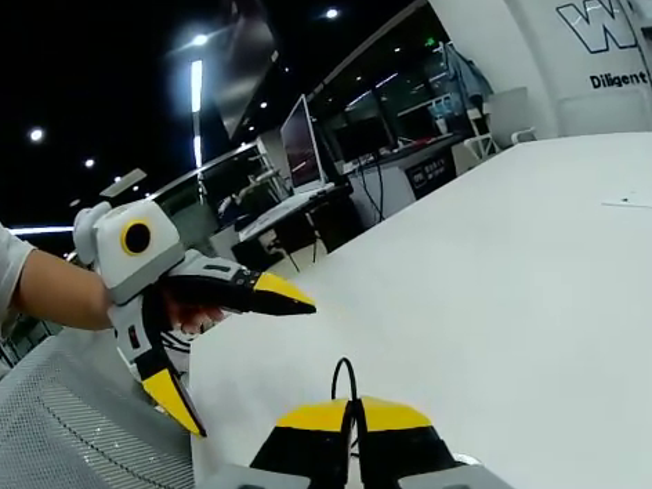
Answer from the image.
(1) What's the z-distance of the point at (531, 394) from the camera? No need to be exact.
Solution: approximately 13 cm
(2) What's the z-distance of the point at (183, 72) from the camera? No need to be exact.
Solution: approximately 256 cm
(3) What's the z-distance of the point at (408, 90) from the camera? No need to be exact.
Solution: approximately 348 cm
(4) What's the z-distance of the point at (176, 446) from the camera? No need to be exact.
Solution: approximately 23 cm
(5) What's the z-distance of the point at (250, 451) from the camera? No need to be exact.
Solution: approximately 20 cm
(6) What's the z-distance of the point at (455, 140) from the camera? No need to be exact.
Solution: approximately 204 cm
